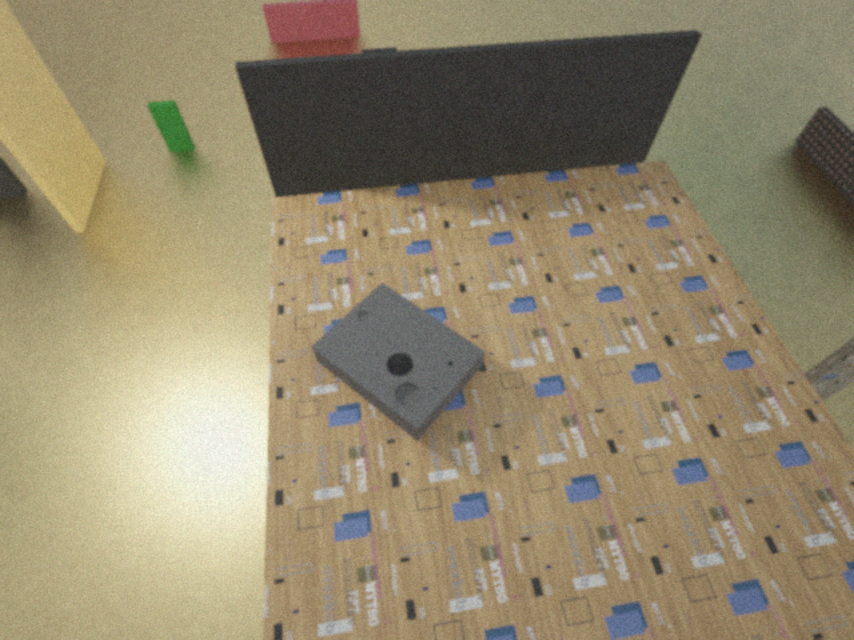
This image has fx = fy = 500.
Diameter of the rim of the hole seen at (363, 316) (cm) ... 2.1
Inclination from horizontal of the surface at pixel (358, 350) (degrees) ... 0
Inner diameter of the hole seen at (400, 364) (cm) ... 4.2
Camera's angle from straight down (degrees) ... 34
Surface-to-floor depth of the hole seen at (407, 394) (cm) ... 0.7
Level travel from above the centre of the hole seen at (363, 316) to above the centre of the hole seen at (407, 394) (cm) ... 16.0
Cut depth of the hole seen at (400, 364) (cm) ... 4.0
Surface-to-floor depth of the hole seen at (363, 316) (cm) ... 0.3
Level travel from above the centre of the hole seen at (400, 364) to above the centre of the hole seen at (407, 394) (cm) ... 5.3
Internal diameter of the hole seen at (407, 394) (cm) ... 3.9
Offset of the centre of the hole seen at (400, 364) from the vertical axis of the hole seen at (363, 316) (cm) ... 11.0
